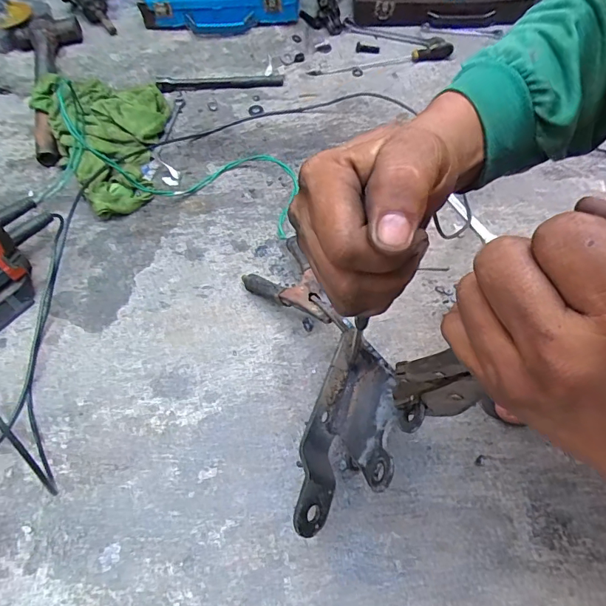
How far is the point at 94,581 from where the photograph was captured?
432mm

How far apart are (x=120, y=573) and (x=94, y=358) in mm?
243

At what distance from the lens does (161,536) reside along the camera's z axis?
1.463ft

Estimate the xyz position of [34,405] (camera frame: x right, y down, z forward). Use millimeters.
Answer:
(-314, 120, 528)

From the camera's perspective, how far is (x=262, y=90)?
32.56 inches

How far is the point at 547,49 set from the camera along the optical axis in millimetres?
278

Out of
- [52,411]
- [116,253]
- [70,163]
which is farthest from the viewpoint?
[70,163]

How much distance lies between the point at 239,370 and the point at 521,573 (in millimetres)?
345

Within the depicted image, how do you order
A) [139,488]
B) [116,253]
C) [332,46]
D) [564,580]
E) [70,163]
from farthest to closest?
[332,46]
[70,163]
[116,253]
[139,488]
[564,580]

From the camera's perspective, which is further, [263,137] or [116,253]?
[263,137]

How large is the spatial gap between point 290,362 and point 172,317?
16.8 cm

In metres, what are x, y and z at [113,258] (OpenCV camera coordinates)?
(-0.271, -0.064, 0.644)

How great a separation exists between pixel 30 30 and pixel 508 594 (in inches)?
47.28

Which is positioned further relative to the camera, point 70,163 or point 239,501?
point 70,163

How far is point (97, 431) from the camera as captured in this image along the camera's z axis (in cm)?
50.8

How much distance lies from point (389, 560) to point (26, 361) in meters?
0.48

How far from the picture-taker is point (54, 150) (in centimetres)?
75.0

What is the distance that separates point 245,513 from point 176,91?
750mm

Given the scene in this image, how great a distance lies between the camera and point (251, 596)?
1.363 feet

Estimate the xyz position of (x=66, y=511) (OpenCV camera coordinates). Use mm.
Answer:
(-245, 215, 467)

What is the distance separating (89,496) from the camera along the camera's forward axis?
1.552ft

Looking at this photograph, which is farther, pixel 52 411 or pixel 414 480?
pixel 52 411

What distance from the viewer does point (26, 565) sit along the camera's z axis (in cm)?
44.3
